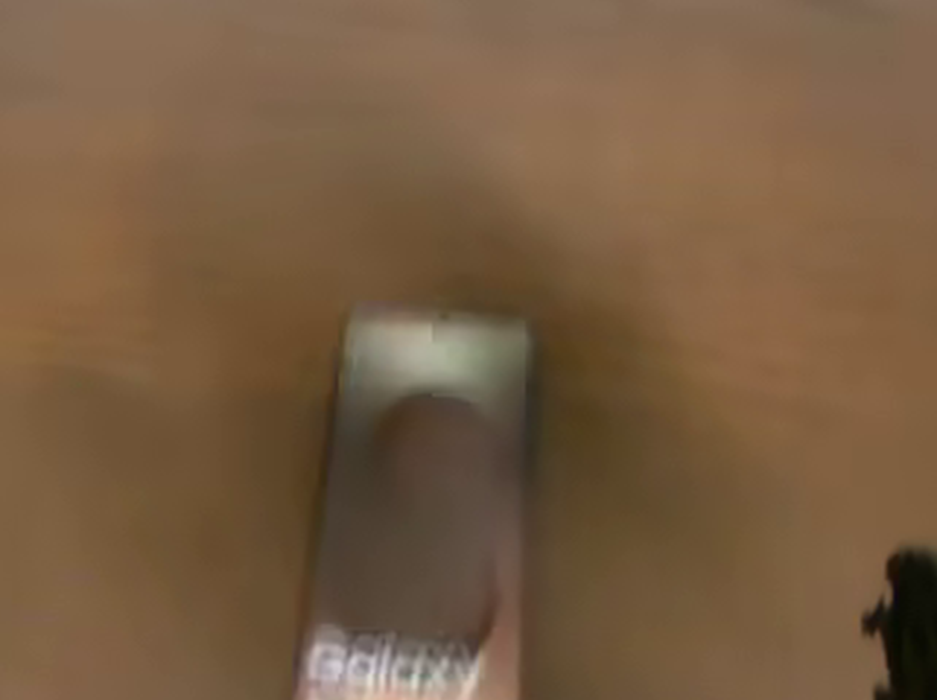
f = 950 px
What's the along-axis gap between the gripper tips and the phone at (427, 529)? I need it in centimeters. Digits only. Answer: 19.8
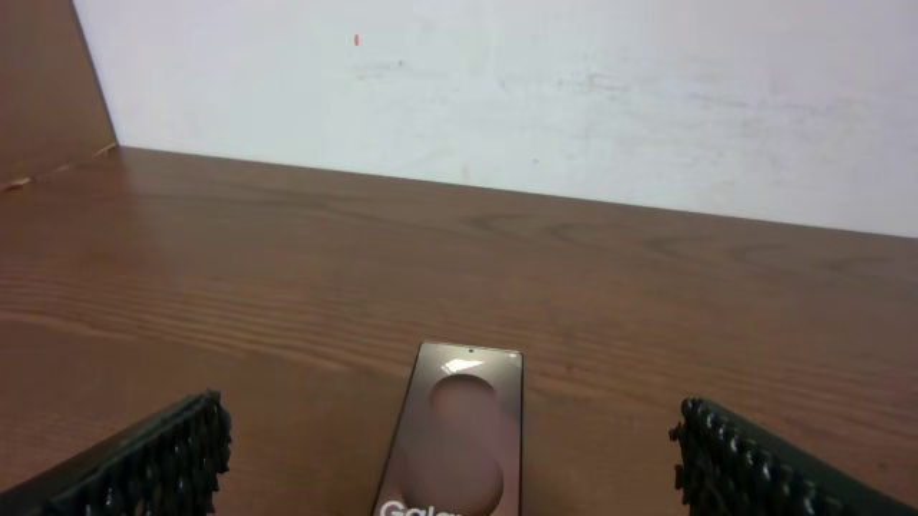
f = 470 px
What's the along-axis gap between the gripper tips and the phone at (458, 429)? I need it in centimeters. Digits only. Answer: 14.0
